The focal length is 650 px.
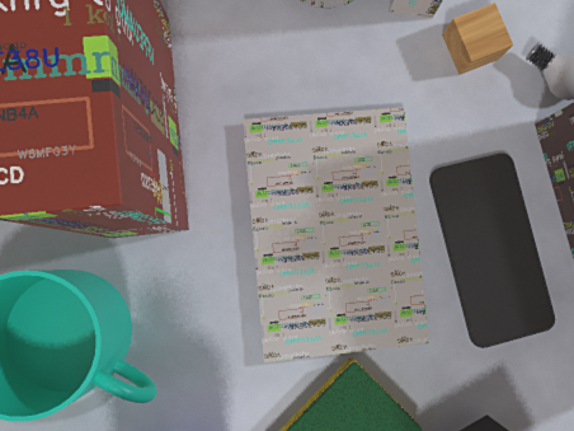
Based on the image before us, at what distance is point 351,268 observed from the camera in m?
0.491

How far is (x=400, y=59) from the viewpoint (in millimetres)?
517

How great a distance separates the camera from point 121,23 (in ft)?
1.112

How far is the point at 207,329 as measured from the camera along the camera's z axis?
500mm

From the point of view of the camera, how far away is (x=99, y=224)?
0.380m

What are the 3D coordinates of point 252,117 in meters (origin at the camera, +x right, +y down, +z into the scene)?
(-0.026, -0.076, 0.512)

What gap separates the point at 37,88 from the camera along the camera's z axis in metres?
0.303

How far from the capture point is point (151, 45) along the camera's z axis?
42.5 cm

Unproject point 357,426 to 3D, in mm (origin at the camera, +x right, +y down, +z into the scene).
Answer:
(51, 151, 466)

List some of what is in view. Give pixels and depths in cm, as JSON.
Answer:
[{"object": "cube", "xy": [476, 38], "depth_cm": 48.1}]

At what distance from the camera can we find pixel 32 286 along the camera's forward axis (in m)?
0.498
